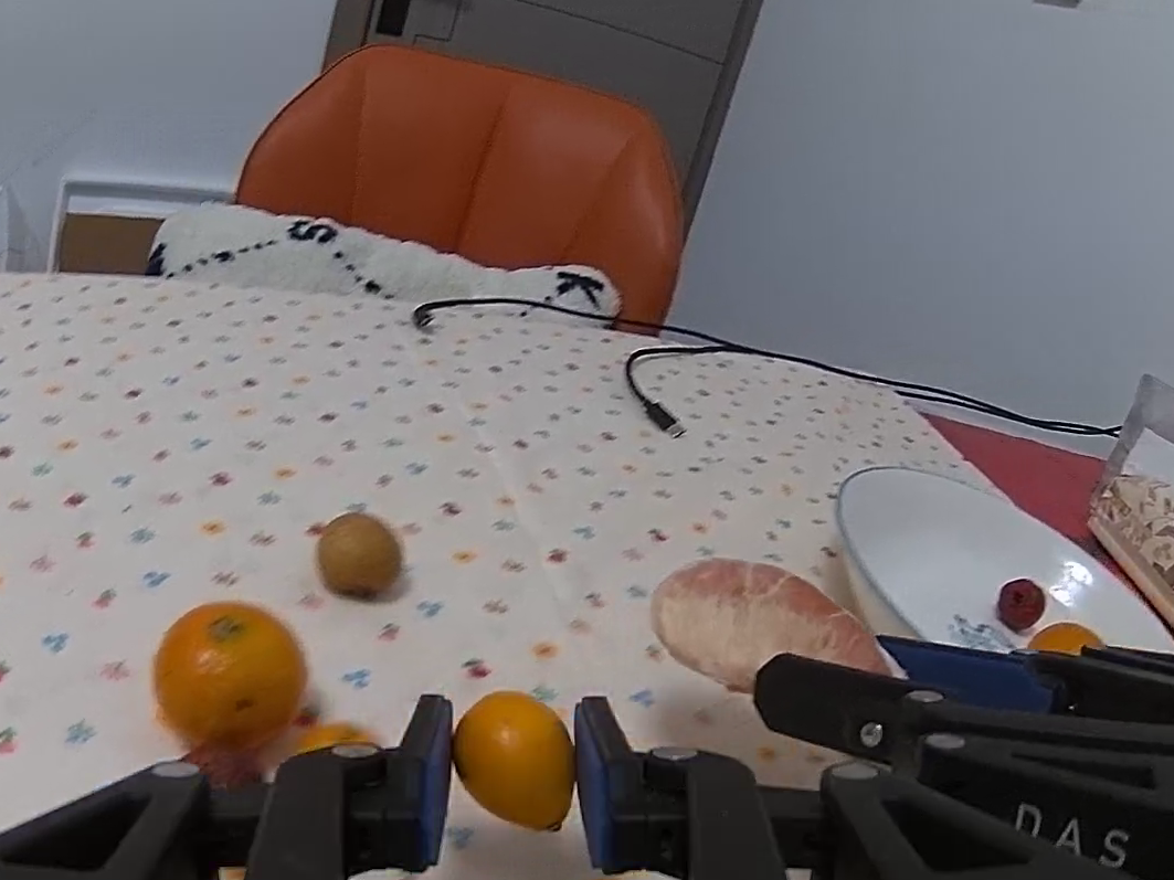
To decrease the gap between the brown round fruit at (359, 554) and the segment by moving only the brown round fruit at (359, 554), do I sweep it left or right in the image?
a. left
b. right
b
Which border of the image, right or left, is nearer to the brown round fruit at (359, 554)?
a. right
b. left
b
